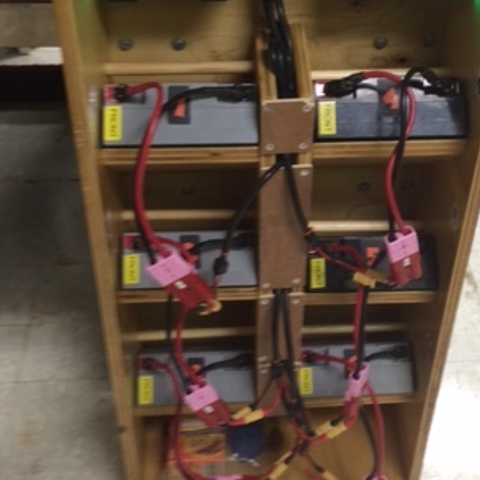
(1) Whats the length of the red connector near (182,282)
Give it in centimetres. Leave out the unit.
Solution: 9
(2) Let's figure out how wide the red connector near (182,282) is. Give it in centimetres. Leave out the unit.
Solution: 4
